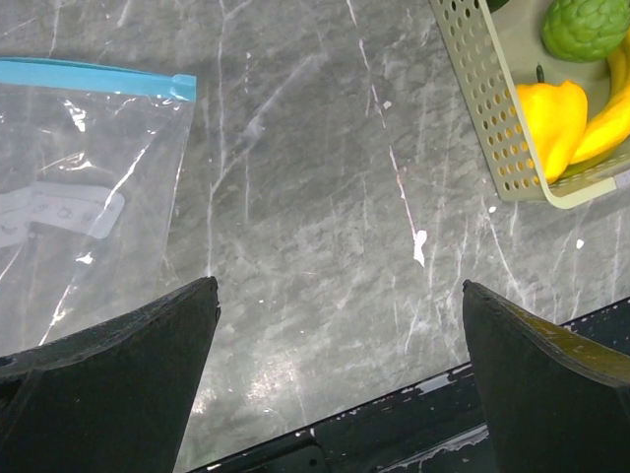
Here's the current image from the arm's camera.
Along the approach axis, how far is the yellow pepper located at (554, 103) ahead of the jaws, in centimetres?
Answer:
22.6 centimetres
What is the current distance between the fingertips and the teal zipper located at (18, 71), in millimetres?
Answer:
268 millimetres
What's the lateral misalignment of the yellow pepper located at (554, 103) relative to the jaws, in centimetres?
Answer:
16.7 centimetres right
